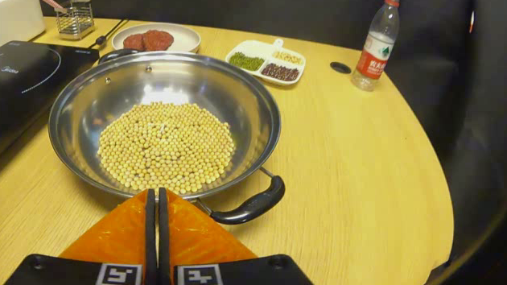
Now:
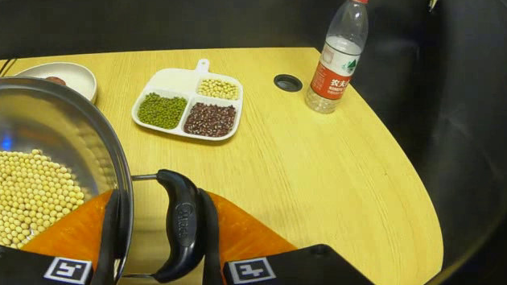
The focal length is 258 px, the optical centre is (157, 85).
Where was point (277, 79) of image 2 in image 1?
[332, 64]
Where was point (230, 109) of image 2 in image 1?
[295, 70]
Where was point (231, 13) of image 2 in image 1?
[304, 11]
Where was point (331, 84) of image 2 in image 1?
[370, 64]
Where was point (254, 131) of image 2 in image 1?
[310, 87]
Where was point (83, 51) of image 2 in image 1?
[186, 22]
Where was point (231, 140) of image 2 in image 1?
[293, 86]
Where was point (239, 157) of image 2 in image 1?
[295, 98]
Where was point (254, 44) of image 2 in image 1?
[319, 40]
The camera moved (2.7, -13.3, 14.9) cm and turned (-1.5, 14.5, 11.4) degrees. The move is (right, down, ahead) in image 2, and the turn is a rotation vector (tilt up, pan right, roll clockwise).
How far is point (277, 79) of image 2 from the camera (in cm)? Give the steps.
In image 1: (332, 64)
Lens distortion: too large to triangulate
Depth ~ 46.9 cm
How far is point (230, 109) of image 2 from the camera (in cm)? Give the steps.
In image 1: (295, 70)
Lens distortion: too large to triangulate
Depth ~ 38.4 cm
